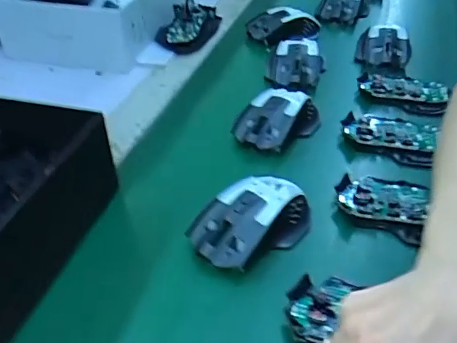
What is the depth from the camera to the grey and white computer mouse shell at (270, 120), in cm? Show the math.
Edges: (233, 124), (320, 124)
Physical size parallel to the image plane ≈ 9.5 cm
Size in pixels = 320 − 233 = 87 px
Focal length ≈ 490 px
Depth = focal length × physical size ÷ size in pixels = 490 × 9.5 ÷ 87 = 53.5 cm
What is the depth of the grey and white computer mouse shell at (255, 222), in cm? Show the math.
Edges: (192, 246), (306, 196)
Physical size parallel to the image plane ≈ 10.4 cm
Size in pixels = √((306 − 192)² + (246 − 196)²) = 124 px
Depth = focal length × physical size ÷ size in pixels = 490 × 10.4 ÷ 124 = 41.1 cm
